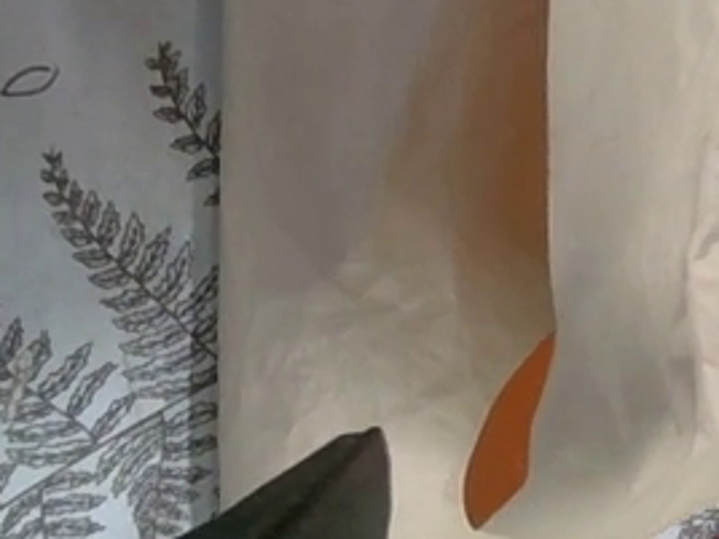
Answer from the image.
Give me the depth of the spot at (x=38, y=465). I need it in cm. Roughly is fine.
17
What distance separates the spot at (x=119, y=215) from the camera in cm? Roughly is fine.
17
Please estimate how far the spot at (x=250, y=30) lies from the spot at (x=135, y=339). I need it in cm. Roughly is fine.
5
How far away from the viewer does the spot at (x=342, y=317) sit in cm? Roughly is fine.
17
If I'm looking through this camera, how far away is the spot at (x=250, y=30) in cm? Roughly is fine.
16
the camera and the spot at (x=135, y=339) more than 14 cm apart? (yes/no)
yes
